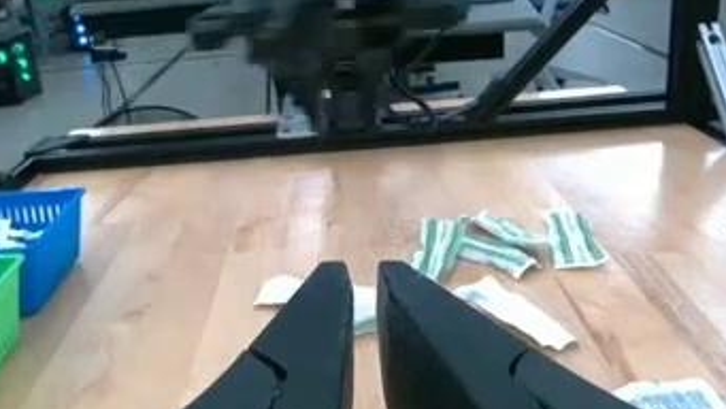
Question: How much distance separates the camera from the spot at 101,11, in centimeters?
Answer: Roughly 113 centimeters from the viewpoint.

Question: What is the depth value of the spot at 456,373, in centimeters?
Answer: It's 7 centimeters away.

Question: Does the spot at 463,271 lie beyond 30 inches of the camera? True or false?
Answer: False

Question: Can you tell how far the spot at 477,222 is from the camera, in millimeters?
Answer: It's roughly 563 millimeters from the lens.

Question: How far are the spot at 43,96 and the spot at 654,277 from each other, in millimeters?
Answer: Best guess: 5062 millimeters.

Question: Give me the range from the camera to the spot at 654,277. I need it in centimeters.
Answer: About 47 centimeters from the camera.

